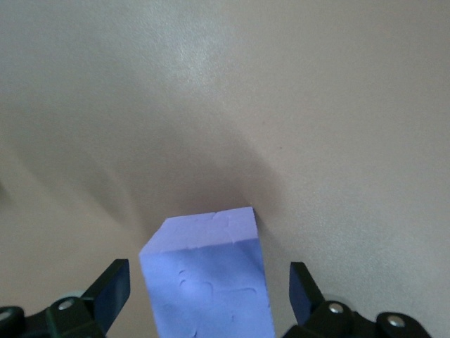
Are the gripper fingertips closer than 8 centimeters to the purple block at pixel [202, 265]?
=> yes
